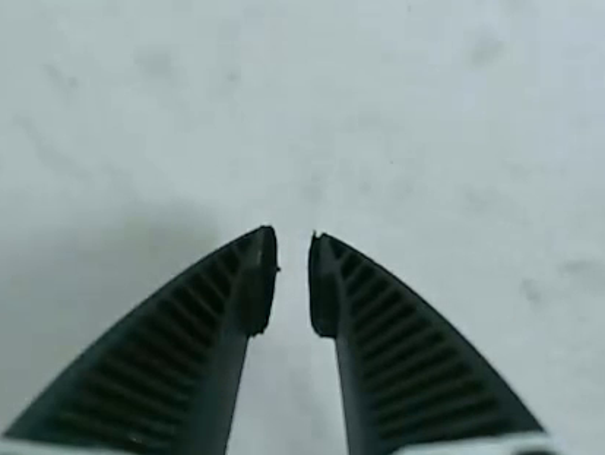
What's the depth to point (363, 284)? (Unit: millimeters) ~118 mm
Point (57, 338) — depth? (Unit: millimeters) ~171 mm
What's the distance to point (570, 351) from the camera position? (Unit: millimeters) ~192 mm
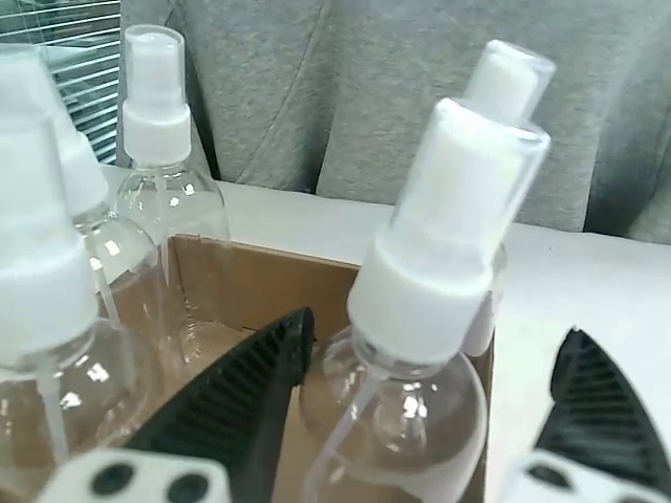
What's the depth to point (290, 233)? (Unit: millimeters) ~344 mm
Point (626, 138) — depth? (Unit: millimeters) ~307 mm
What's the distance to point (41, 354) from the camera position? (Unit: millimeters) ~87 mm
